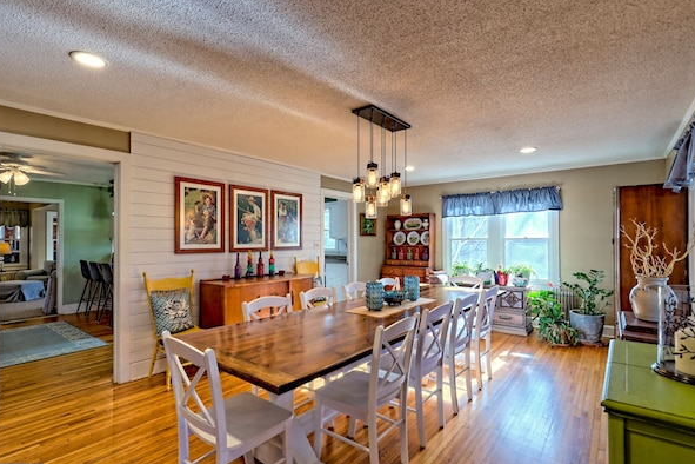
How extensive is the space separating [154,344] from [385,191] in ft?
9.11

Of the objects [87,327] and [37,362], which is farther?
[87,327]

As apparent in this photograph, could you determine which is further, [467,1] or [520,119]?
[520,119]

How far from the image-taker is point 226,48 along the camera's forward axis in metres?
1.91

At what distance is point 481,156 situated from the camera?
4.40m

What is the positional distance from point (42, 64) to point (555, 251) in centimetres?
593

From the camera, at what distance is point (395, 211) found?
22.7 ft

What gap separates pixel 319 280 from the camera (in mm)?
5252

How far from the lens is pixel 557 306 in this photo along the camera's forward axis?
475cm

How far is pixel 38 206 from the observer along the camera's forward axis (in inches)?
311

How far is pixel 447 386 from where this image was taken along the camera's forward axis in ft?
10.8

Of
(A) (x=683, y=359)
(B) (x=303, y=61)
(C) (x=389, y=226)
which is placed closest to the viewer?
(A) (x=683, y=359)

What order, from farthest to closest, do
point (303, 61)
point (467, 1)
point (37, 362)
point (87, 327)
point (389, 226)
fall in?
1. point (389, 226)
2. point (87, 327)
3. point (37, 362)
4. point (303, 61)
5. point (467, 1)

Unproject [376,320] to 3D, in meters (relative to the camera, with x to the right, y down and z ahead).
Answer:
(0.21, 0.62, 2.49)

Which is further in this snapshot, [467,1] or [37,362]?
[37,362]

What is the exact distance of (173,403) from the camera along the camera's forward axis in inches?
117

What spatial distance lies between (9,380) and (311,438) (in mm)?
3109

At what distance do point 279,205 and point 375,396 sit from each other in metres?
3.32

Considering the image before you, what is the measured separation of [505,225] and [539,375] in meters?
2.72

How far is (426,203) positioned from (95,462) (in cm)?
564

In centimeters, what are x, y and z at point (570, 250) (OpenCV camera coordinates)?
(320, 26, 513)

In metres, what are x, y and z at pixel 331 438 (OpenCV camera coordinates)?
(-0.11, 1.43, 2.44)

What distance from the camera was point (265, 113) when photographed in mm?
2898
